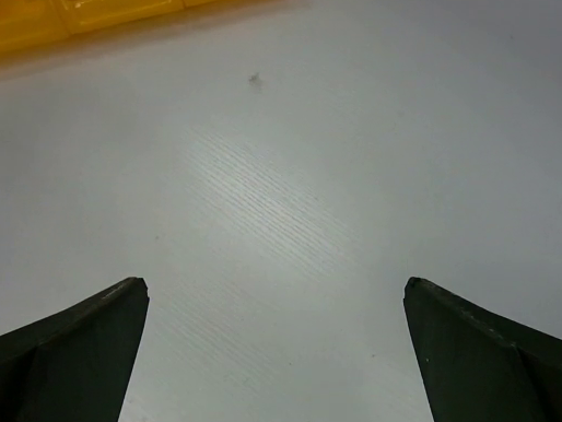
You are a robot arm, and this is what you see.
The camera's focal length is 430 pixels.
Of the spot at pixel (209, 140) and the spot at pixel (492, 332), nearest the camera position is the spot at pixel (492, 332).
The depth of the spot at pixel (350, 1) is 441mm.
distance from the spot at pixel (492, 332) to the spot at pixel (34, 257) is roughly 394mm
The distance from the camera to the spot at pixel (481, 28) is 413mm.
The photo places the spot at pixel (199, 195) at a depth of 384mm.
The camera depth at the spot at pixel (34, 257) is 380mm.
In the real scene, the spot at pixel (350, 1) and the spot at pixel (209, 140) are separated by 203mm, point to point.
